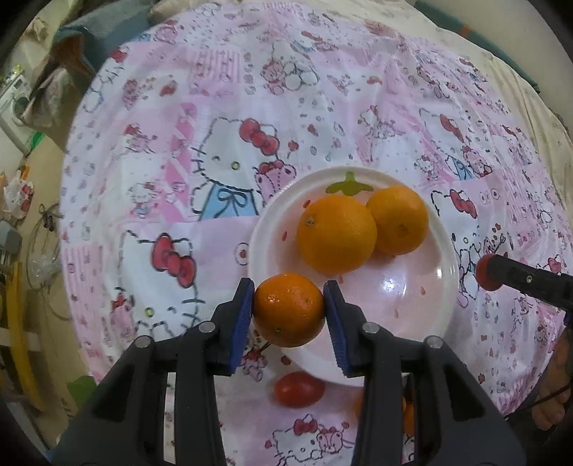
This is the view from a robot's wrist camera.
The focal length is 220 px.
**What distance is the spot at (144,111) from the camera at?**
211 millimeters

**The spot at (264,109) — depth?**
245 millimeters

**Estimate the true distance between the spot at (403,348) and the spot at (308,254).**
104 millimeters

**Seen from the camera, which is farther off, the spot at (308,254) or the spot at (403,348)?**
The spot at (308,254)

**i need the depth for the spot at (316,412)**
139 millimeters

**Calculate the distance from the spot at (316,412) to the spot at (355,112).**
344 millimeters

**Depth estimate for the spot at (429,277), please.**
185 millimeters

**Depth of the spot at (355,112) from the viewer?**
260 millimeters

